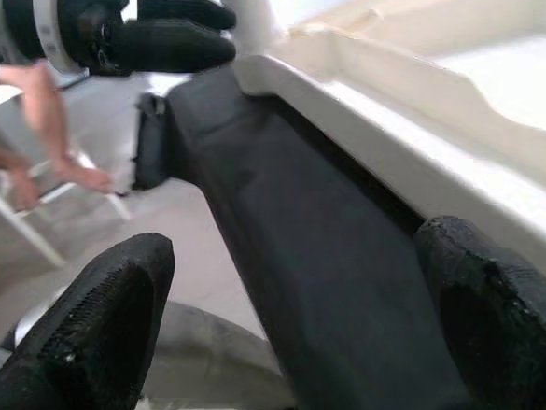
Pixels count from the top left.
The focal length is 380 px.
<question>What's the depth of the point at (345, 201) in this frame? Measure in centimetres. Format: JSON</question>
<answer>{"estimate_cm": 21.3}</answer>
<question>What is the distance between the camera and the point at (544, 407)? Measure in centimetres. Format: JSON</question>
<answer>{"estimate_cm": 6.1}</answer>
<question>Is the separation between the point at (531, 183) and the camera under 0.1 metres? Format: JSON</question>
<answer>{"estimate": false}</answer>
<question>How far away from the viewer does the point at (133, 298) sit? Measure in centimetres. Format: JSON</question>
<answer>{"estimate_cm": 7.6}</answer>
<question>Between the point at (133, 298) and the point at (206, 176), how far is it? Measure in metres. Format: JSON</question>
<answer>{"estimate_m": 0.229}</answer>
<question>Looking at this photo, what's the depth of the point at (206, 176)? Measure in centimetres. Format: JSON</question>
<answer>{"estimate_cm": 30.0}</answer>
